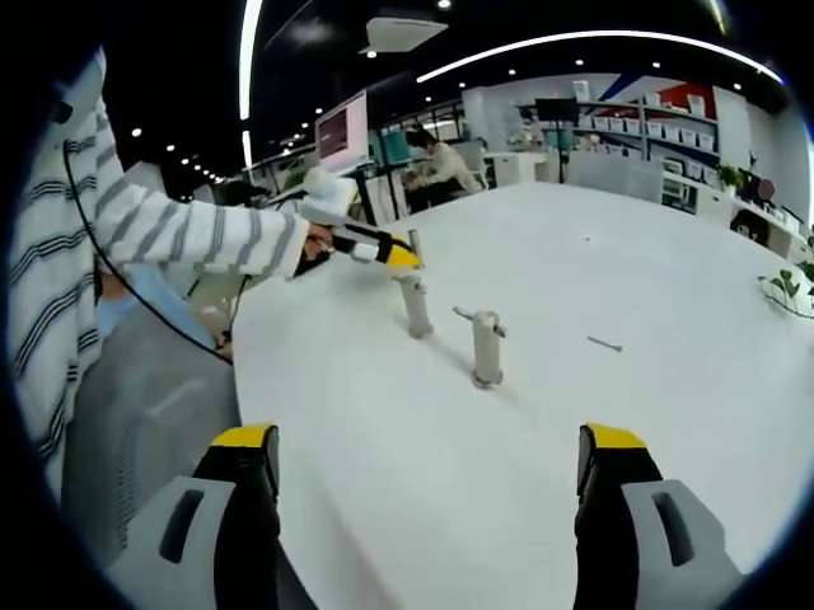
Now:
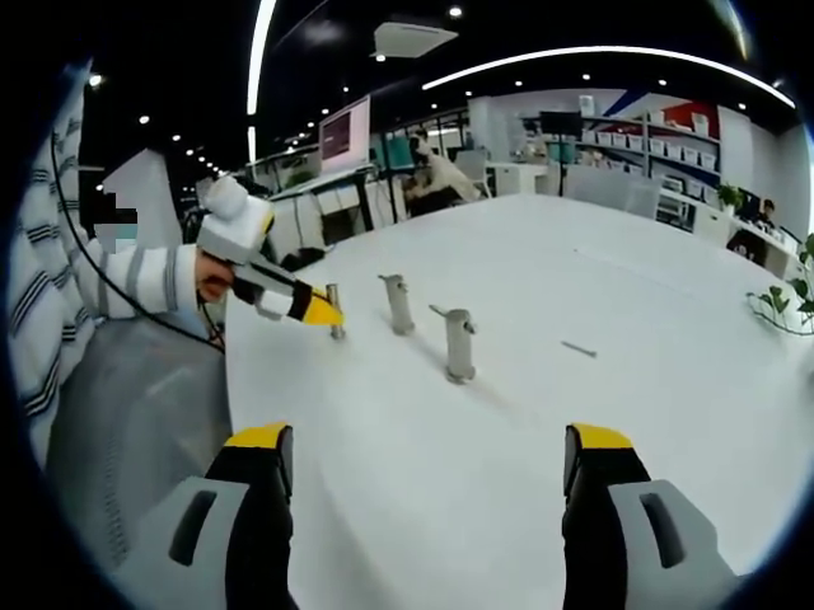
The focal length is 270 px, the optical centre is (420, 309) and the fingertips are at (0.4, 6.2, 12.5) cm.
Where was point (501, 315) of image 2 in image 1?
[523, 312]
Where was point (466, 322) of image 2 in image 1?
[495, 325]
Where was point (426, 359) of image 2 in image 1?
[450, 363]
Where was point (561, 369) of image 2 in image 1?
[588, 366]
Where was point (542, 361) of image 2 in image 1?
[568, 359]
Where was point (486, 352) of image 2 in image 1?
[511, 353]
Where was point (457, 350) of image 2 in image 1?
[484, 353]
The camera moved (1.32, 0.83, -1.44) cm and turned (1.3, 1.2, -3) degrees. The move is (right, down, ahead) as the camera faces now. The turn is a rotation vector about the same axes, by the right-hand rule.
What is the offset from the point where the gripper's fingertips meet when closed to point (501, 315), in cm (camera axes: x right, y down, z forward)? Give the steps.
Same point in image 1: (523, 312)
Lens distortion: too large to triangulate
Depth ≈ 30.6 cm
Right of the camera ≈ 9.5 cm
Down from the camera ≈ 0.7 cm
Offset = (right, down, depth) − fingertips = (9.5, 0.7, 30.6) − (0.4, 6.2, 12.5) = (9.1, -5.5, 18.1) cm
Between the fingers? no
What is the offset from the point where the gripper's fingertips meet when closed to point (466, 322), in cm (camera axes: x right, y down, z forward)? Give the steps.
Same point in image 1: (495, 325)
Lens distortion: too large to triangulate
Depth ≈ 19.8 cm
Right of the camera = (x − centre x) × depth ÷ focal length = (466 − 420) × 19.8 ÷ 270 = 3.4 cm
Down from the camera = (y − centre y) × depth ÷ focal length = (322 − 309) × 19.8 ÷ 270 = 1.0 cm
Offset = (right, down, depth) − fingertips = (3.4, 1.0, 19.8) − (0.4, 6.2, 12.5) = (3.0, -5.2, 7.3) cm
Between the fingers? no
